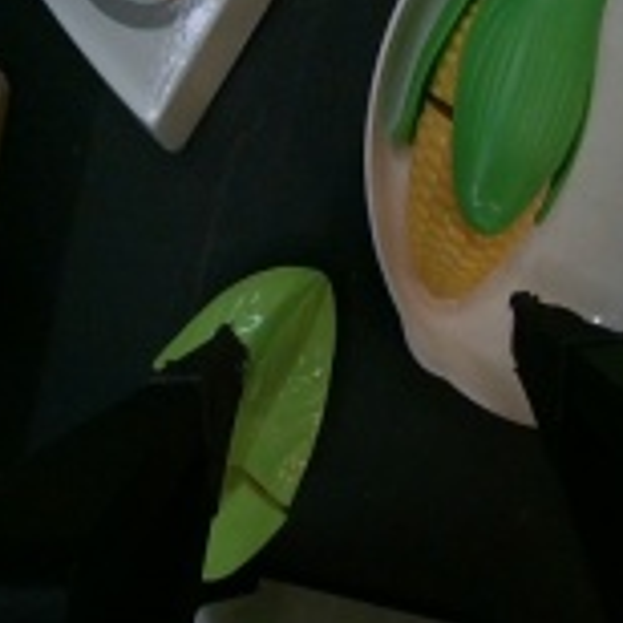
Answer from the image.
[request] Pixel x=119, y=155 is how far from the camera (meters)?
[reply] The camera is 0.205 meters from pixel x=119, y=155.
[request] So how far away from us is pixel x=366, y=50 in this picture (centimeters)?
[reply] Around 18.8 centimeters.
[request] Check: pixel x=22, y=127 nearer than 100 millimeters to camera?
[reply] no
